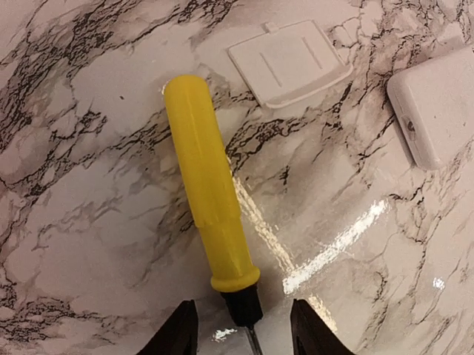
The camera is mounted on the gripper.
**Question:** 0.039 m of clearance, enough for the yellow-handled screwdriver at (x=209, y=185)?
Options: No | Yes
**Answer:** Yes

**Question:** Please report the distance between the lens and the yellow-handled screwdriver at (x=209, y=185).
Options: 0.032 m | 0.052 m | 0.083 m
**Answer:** 0.083 m

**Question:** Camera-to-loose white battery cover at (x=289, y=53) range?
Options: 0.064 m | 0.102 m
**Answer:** 0.102 m

